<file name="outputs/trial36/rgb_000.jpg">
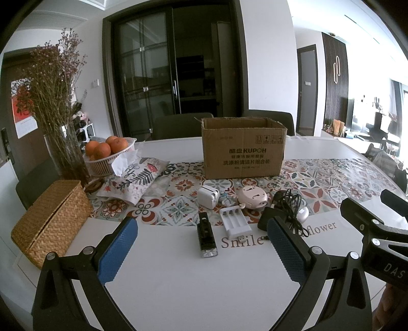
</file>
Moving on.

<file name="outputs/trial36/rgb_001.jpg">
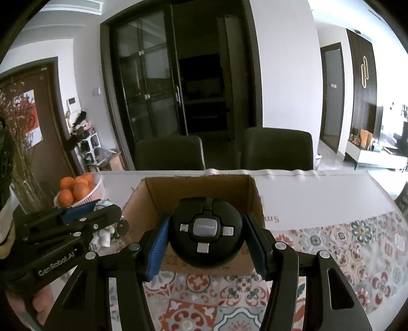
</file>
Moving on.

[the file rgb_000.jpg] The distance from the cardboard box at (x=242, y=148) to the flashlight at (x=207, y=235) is 0.24m.
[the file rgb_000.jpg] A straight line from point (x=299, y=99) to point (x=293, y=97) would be 2.41m long.
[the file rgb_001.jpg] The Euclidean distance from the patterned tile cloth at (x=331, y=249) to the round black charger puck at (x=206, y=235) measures 0.37m.
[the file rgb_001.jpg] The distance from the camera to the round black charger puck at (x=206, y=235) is 0.09m.
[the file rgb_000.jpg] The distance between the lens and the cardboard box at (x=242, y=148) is 0.39m.
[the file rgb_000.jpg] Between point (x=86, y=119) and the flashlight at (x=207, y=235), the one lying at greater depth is point (x=86, y=119).
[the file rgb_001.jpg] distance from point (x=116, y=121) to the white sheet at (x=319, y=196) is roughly 1.85m
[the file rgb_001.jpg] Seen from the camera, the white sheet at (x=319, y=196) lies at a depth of 0.42m.
